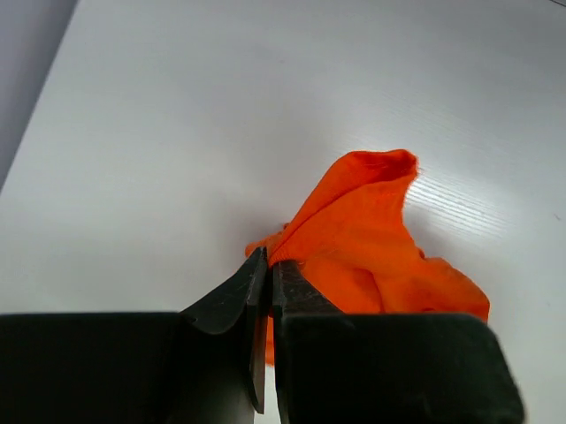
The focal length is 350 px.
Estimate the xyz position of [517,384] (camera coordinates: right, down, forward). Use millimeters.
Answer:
(288, 208, 424)

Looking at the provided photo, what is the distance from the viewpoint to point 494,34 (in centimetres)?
42.3

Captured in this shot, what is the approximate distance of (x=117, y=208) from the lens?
1.358 ft

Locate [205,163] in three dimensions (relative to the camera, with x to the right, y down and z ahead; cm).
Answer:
(-9.6, -6.4, 41.5)

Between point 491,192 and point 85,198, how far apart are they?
494mm

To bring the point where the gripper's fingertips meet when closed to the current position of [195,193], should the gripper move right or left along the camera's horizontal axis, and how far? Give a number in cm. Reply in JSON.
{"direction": "left", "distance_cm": 10.2}

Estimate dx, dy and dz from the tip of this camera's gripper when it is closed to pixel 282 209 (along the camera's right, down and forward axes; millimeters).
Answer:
(2, -25, 267)

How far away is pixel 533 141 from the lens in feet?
1.390

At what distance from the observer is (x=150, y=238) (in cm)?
41.4

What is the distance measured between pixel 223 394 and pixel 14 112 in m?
0.496

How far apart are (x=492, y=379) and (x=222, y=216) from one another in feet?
1.302

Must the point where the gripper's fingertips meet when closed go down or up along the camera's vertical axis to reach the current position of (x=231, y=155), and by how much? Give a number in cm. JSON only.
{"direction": "up", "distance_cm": 9.0}

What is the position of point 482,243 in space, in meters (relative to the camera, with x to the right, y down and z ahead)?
(0.242, 0.032, 0.422)

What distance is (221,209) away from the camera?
16.35 inches

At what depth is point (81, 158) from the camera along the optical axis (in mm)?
413

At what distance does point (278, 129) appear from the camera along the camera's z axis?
41.7cm

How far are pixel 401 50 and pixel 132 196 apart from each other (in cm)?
37.3

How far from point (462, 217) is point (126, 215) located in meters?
0.407

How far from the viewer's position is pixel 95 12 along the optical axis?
1.356ft

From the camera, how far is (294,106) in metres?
0.417

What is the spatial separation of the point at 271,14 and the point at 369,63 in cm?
13.3

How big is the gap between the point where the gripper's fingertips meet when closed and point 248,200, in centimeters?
27.2
